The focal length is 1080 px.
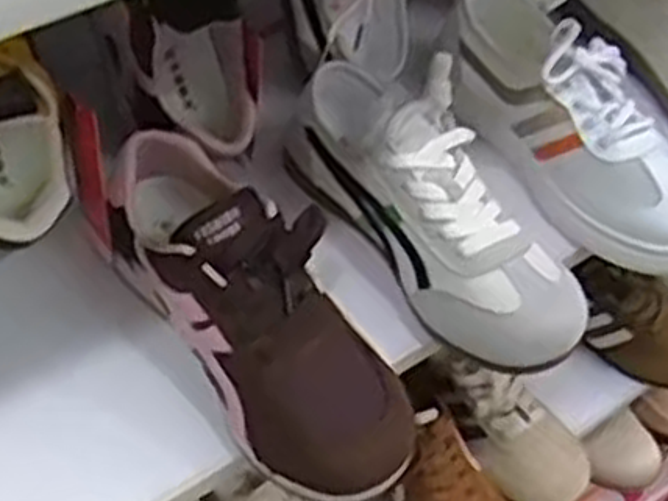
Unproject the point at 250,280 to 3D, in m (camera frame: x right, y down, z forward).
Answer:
(-0.043, 0.015, 0.562)

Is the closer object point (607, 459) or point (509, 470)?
point (509, 470)

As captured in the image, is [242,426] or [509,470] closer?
[242,426]

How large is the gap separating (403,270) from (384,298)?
2.6cm

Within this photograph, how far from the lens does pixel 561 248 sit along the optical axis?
72.1 cm

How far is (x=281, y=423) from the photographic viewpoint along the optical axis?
558mm

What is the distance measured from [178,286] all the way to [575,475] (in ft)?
1.649

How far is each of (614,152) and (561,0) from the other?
191 millimetres

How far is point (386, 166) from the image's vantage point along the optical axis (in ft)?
2.051

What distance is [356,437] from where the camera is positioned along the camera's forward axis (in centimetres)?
54.9

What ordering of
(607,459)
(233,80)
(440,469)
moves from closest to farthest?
1. (233,80)
2. (440,469)
3. (607,459)

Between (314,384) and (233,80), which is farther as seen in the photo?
(233,80)

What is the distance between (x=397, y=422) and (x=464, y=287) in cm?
9.7

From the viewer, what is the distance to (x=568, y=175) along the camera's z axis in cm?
70.1

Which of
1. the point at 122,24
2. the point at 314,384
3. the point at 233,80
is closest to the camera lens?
the point at 314,384

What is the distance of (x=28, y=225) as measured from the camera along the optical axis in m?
0.618

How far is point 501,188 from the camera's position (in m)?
0.750

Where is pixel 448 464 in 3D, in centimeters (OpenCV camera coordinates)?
(9.4, 17.5, 88.6)

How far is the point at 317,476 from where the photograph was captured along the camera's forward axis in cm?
55.1

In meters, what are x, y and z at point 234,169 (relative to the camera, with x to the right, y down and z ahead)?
(-0.067, -0.055, 0.734)

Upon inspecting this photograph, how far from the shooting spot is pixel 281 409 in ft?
1.832

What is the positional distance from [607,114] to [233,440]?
1.054ft

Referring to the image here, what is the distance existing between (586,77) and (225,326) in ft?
0.991
